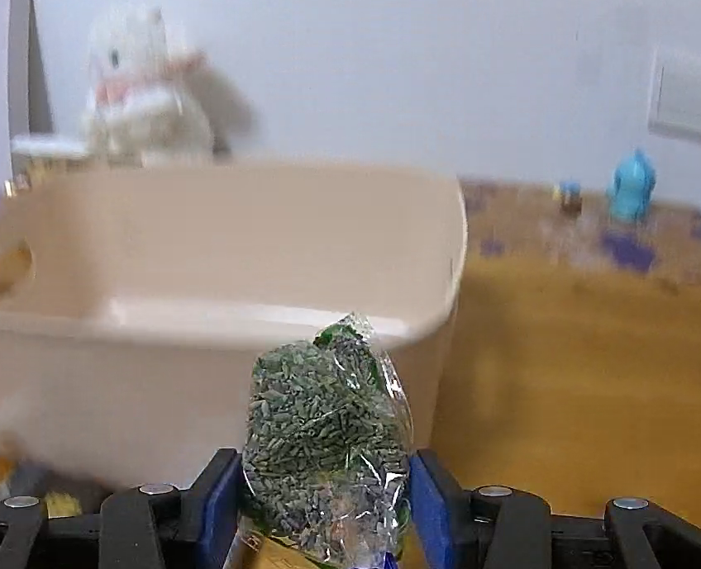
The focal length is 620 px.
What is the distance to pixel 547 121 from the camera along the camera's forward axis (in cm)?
65.3

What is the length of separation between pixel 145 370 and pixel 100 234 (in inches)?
9.62

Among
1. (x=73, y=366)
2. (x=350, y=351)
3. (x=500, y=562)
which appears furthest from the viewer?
(x=73, y=366)

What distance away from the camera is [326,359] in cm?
15.1

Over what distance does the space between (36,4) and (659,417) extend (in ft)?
2.843

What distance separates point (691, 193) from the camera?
64.3 cm

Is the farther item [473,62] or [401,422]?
[473,62]

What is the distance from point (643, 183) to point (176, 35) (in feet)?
1.704

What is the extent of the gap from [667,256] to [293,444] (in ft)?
1.679

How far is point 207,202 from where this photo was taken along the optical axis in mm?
420

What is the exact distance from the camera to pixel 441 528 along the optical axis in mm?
100

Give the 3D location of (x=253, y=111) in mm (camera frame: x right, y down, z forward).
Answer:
(-118, -214, 733)

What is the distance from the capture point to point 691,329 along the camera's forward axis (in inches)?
16.79

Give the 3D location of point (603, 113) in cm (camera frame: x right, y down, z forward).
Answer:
(28.0, -19.2, 63.0)

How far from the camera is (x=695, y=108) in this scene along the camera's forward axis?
0.593 metres

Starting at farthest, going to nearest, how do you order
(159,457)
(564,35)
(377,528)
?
(564,35), (159,457), (377,528)

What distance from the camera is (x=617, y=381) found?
0.375m

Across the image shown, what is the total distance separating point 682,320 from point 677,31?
34.1cm

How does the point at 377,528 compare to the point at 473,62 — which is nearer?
the point at 377,528

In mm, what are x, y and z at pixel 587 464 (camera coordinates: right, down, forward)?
(131, 97, 314)

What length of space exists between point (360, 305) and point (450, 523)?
0.331 meters

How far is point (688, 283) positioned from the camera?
1.594 ft
